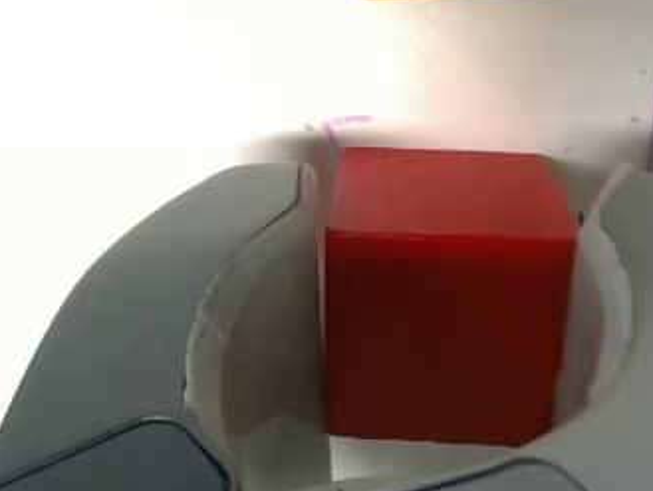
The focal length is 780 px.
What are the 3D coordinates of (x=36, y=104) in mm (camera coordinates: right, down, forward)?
(-59, -29, 157)

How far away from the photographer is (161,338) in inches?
3.33

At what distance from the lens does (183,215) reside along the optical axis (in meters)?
0.107

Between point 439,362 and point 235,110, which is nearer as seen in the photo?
point 439,362

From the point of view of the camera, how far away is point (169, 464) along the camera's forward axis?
0.071 metres

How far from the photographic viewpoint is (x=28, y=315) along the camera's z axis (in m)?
0.180

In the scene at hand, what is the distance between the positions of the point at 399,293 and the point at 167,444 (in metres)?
0.054

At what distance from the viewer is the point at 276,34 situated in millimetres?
147

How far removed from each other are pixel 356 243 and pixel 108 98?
0.069 meters

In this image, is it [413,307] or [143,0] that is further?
[143,0]

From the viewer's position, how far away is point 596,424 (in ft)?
0.219

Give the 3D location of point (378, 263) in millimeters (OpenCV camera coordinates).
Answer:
(8, 3, 118)

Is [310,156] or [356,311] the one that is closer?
[356,311]

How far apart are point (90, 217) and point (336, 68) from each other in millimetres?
63

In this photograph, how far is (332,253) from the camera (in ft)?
0.387

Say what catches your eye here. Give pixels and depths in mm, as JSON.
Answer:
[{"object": "red cube", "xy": [447, 293], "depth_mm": 118}]

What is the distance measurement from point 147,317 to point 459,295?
0.051m

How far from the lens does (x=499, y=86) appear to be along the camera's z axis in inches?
5.79
